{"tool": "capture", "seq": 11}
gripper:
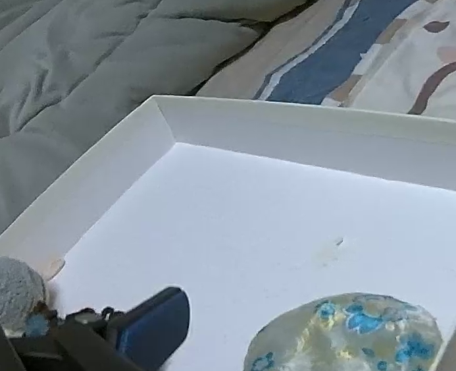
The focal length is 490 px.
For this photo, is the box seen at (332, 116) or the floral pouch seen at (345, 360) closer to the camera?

the floral pouch

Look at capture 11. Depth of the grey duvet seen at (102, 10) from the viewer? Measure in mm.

488 mm

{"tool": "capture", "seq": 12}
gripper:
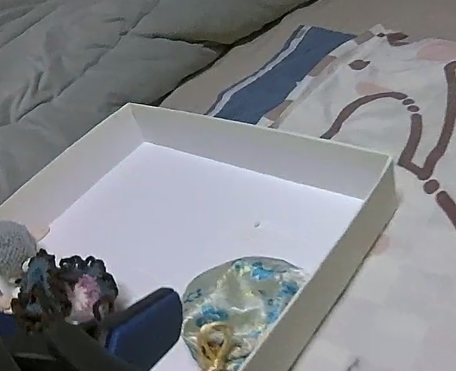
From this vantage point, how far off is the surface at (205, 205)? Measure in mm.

427 mm

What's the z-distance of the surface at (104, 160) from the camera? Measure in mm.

518 mm

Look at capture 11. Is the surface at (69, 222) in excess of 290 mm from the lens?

yes

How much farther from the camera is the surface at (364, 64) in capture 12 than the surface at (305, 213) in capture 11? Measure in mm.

217 mm

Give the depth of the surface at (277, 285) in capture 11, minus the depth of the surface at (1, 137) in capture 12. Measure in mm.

-237 mm

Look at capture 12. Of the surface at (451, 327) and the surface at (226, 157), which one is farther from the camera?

the surface at (226, 157)

